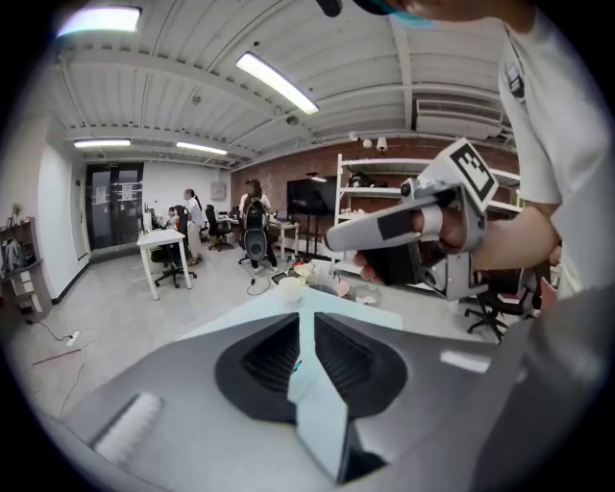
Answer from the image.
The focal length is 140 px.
How far from the camera would you say pixel column 228, row 258 is?
Approximately 298 centimetres.
Distance from camera: which is greater, pixel column 410, row 321 or pixel column 210, row 134?
Pixel column 210, row 134.
Can you tell how far pixel column 407, row 316 is from the camera?
Approximately 142 centimetres.
So which is further, pixel column 304, row 118 or pixel column 417, row 327?
Pixel column 304, row 118.
What's the camera depth reading for pixel column 318, row 133?
Approximately 285 centimetres.
